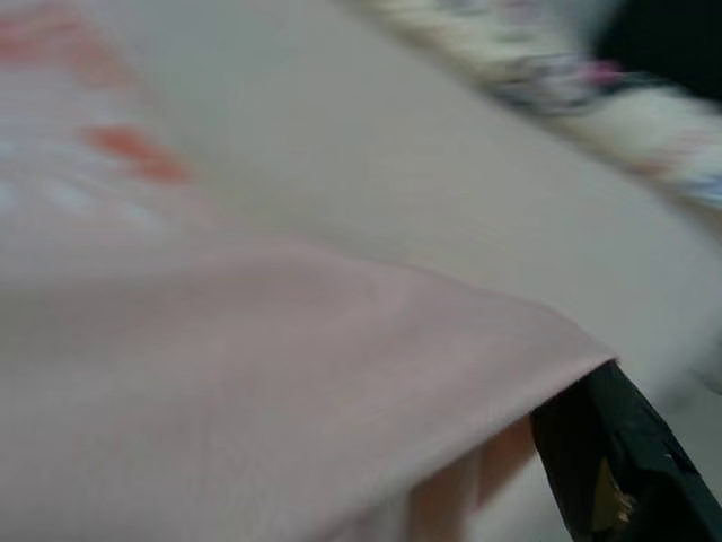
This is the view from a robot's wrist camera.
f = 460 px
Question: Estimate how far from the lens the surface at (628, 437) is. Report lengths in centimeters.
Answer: Around 6.8 centimetres.

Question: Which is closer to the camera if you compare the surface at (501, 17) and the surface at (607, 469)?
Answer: The surface at (607, 469).

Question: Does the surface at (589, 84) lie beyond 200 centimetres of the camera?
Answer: No.

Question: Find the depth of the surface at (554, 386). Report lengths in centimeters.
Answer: Around 7.9 centimetres.

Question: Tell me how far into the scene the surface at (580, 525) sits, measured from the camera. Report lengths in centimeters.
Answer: Around 7.4 centimetres.

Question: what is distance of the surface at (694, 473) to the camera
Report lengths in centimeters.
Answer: Around 6.2 centimetres.

